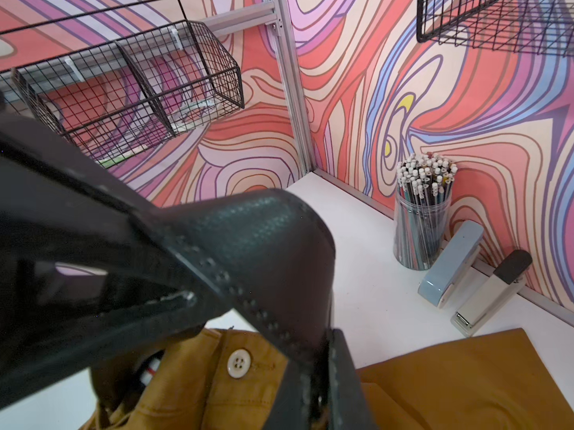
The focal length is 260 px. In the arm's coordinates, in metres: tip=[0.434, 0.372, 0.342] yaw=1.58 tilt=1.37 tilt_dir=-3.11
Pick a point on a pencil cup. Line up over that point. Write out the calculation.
Pencil cup: pixel (418, 219)
Spot straight below the gripper: (327, 344)
Error right in the picture ≈ 0.121 m
Error up in the picture ≈ 0.262 m
Picture right, in the arm's axes = (cos(yaw), sin(yaw)) = (cos(1.58), sin(1.58)) = (-0.009, 1.000)
Picture up, in the arm's axes = (-sin(yaw), cos(yaw)) = (-1.000, -0.009)
Move = error right · picture right + error up · picture up = 0.121 · (-0.009, 1.000) + 0.262 · (-1.000, -0.009) = (-0.263, 0.119) m
New position = tip + move = (0.434, 0.372) + (-0.263, 0.119) = (0.171, 0.491) m
Distance to move = √((-0.263)² + 0.119²) = 0.289 m
Lined up before the move (within 0.02 m)? 0.289 ≥ 0.02, so no
